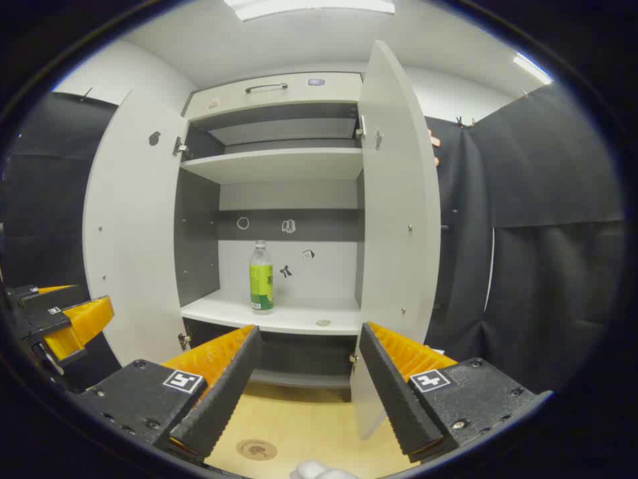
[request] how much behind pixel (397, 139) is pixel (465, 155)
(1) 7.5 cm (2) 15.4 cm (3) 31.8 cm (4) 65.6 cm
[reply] (4) 65.6 cm
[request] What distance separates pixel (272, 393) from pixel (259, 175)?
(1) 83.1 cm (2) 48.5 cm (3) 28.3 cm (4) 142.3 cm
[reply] (1) 83.1 cm
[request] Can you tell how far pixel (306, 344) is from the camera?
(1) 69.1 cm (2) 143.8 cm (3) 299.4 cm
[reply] (1) 69.1 cm
